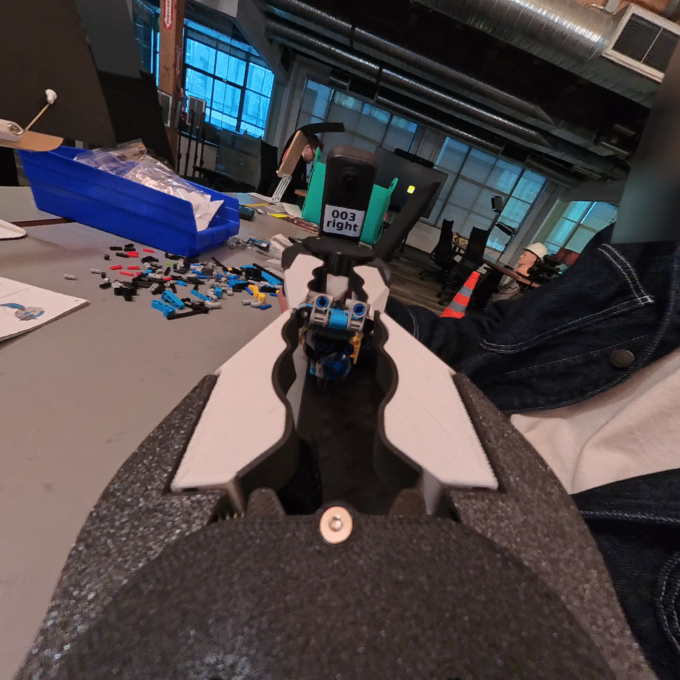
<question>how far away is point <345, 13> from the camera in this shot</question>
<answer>397.1 centimeters.</answer>
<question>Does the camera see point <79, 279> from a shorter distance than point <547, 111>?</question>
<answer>Yes.</answer>
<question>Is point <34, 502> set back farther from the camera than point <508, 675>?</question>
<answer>Yes.</answer>
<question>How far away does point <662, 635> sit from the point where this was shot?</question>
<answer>16.2 centimeters.</answer>
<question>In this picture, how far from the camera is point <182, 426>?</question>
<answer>7.5 centimeters.</answer>
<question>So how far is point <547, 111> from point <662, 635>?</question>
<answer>594.6 centimeters.</answer>
